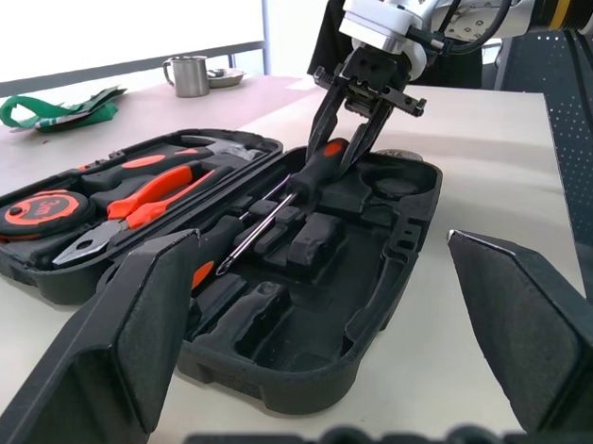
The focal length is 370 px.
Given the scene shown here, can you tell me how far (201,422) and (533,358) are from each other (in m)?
0.125

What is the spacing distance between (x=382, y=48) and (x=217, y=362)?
227mm

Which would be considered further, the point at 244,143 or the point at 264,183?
the point at 244,143

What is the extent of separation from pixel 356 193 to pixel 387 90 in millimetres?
84

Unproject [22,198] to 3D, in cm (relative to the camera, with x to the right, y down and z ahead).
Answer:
(-20.8, -1.8, 28.1)

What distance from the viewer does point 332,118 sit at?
306 millimetres

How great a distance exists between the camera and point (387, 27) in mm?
251

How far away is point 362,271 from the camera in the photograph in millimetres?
221

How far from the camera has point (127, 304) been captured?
0.210ft

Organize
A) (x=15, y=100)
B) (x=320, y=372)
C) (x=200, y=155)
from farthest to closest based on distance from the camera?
(x=15, y=100) → (x=200, y=155) → (x=320, y=372)

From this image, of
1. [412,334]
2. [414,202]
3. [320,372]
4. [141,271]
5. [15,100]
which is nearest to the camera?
[141,271]

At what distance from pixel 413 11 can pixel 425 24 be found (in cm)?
1.4

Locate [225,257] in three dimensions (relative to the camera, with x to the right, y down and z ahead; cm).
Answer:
(-4.3, 2.2, 22.8)

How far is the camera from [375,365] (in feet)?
0.556

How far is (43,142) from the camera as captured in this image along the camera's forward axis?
0.481 metres

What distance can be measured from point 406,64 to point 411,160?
0.075 meters

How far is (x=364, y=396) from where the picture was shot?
0.156m

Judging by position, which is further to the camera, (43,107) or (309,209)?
(43,107)

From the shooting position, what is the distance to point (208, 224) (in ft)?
0.806

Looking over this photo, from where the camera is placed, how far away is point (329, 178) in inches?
11.48

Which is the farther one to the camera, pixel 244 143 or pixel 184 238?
pixel 244 143

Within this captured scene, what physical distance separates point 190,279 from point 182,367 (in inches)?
3.27

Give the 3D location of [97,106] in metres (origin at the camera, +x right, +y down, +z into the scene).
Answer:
(-0.300, -0.174, 0.561)
